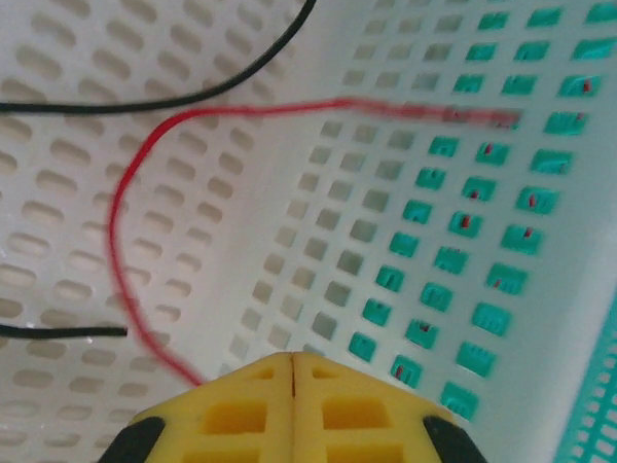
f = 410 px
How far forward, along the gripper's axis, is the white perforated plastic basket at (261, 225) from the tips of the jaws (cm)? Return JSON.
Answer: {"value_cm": 6.3}
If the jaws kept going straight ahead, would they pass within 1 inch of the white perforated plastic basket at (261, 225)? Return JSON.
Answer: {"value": true}
